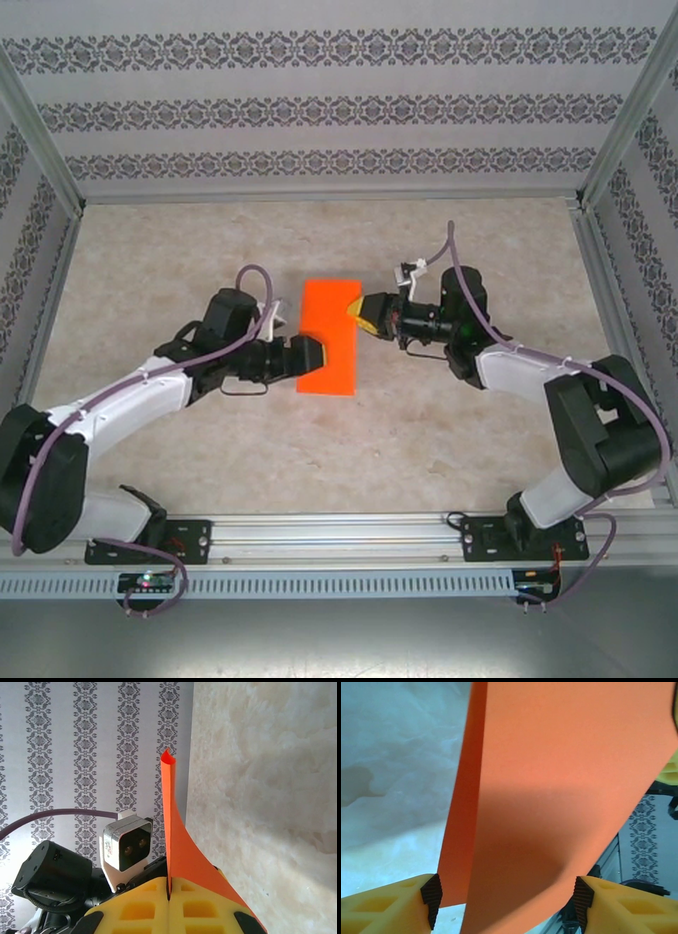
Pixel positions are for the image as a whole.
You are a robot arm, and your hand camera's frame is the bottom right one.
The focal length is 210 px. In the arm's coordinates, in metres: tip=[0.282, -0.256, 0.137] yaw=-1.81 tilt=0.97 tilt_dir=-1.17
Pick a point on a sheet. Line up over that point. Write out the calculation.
Sheet: pixel (562, 761)
Spot straight below the gripper: (507, 885)
Gap right in the picture ≈ -0.006 m (measured parallel to the ground, though from here the point appears right of the landing spot)
Gap up in the picture ≈ 0.051 m
Picture right, in the arm's axes = (cos(yaw), sin(yaw)) = (cos(-1.81), sin(-1.81)) = (-0.237, -0.972)
Picture up, in the arm's axes = (-sin(yaw), cos(yaw)) = (0.972, -0.237)
Move = gap right × picture right + gap up × picture up = -0.006 × (-0.237, -0.972) + 0.051 × (0.972, -0.237) = (0.051, -0.006) m
Goal = tip + move = (0.282, -0.256) + (0.051, -0.006) = (0.333, -0.262) m
Length of the move = √(0.051² + (-0.006)²) = 0.051 m
Already lined up (within 0.02 m)? 0.051 ≥ 0.02, so no
